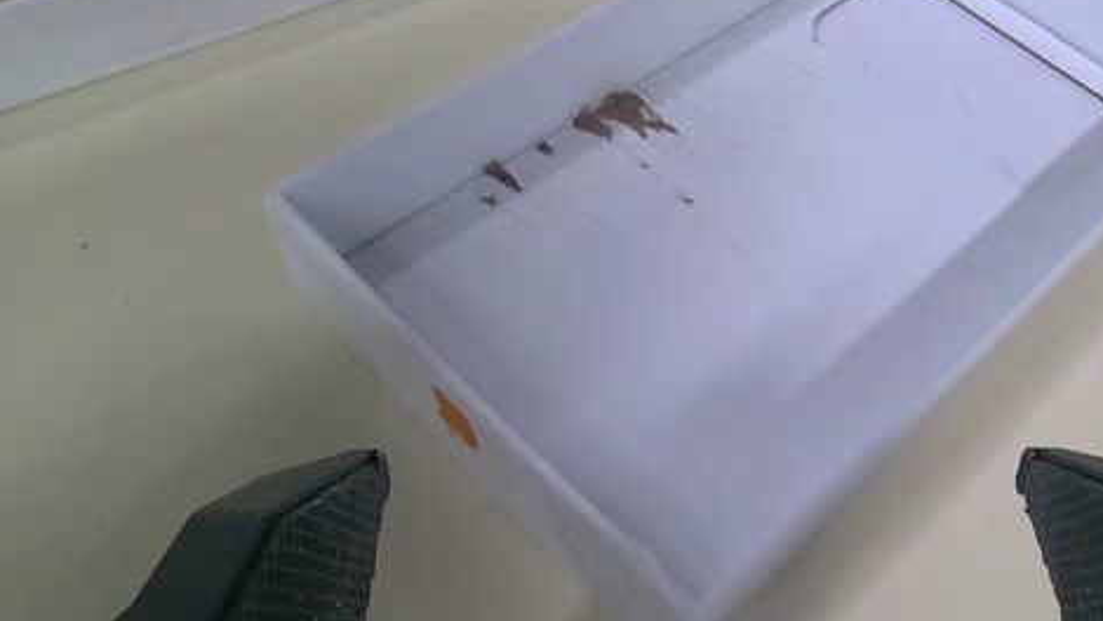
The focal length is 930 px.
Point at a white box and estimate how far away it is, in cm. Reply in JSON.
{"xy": [916, 90], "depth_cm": 23.2}
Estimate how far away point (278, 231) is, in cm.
16.7
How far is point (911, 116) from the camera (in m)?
0.227
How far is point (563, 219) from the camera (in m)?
0.195
